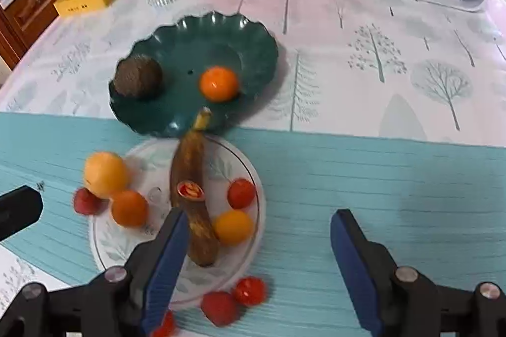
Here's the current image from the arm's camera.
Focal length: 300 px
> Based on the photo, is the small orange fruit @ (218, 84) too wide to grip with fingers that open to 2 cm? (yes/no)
Yes.
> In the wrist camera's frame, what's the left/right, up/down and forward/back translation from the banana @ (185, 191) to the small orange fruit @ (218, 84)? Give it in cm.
2.2 cm right, 11.3 cm up, 7.2 cm forward.
